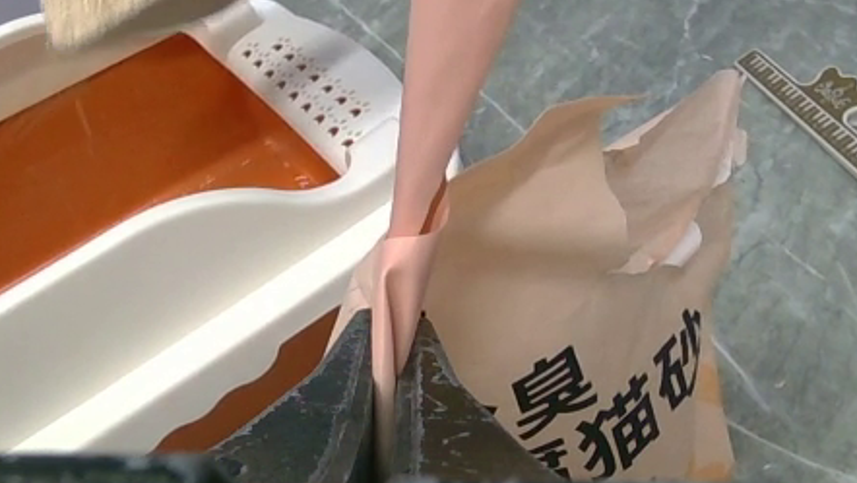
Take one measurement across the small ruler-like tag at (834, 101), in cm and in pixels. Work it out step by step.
Actual size ≈ 5.0 cm
Edges: (807, 130), (856, 78)
Apparent size = √((856 − 807)² + (130 − 78)²) = 71 px
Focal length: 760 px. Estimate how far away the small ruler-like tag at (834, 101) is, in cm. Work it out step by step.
Depth = focal length × actual size / apparent size = 760 × 5.0 / 71 = 53.5 cm
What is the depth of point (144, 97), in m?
0.52
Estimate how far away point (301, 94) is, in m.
0.45
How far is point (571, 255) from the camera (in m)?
0.18
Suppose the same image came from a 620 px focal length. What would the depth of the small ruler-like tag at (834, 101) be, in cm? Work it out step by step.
Depth = focal length × actual size / apparent size = 620 × 5.0 / 71 = 43.7 cm
